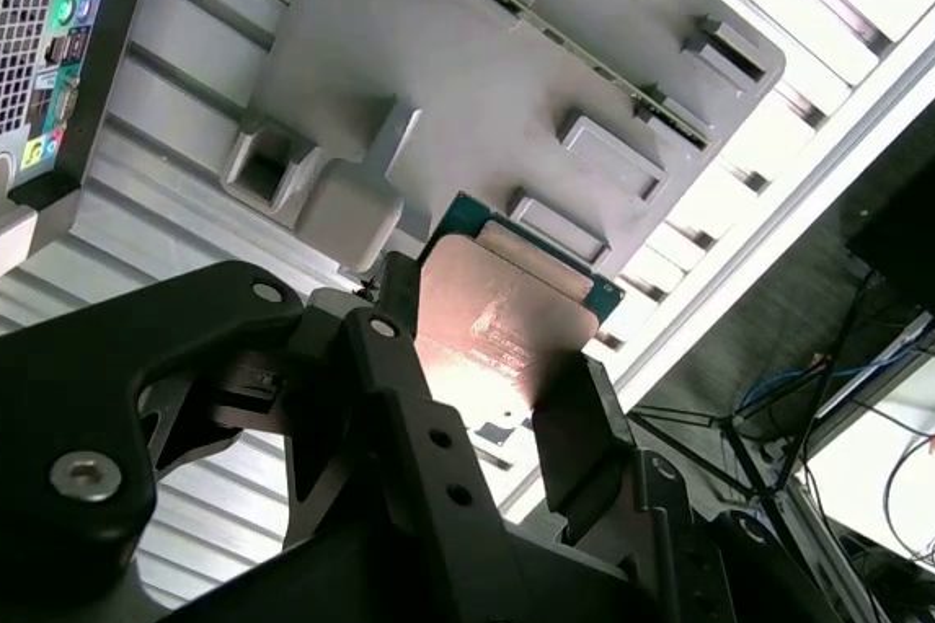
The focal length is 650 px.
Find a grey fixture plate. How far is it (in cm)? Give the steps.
Position in the image: (498, 90)
Endpoints: (285, 17), (717, 151)
Size in pixels = √((717 − 285)² + (151 − 17)²) = 452 px
True size ≈ 21.6 cm
Distance = focal length × true size ÷ size in pixels = 650 × 21.6 ÷ 452 = 31.1 cm
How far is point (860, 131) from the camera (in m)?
0.331
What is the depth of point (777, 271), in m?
1.253
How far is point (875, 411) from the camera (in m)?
1.257
